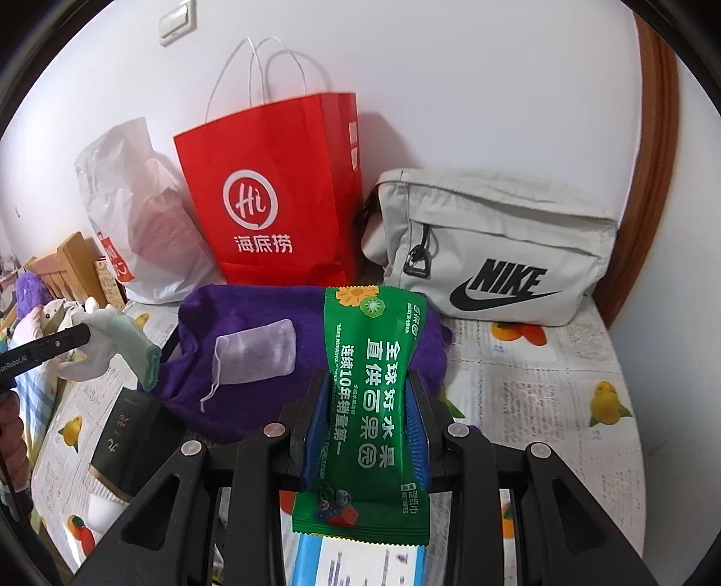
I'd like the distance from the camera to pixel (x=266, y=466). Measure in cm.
That's 6.1 centimetres.
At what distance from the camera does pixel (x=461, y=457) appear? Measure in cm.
The depth is 6.7 centimetres.
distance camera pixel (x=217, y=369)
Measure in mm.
294 millimetres from the camera.
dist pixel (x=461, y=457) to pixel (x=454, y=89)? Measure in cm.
Around 41.2 centimetres.
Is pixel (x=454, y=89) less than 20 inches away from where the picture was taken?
Yes.
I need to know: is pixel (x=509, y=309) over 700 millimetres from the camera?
No.
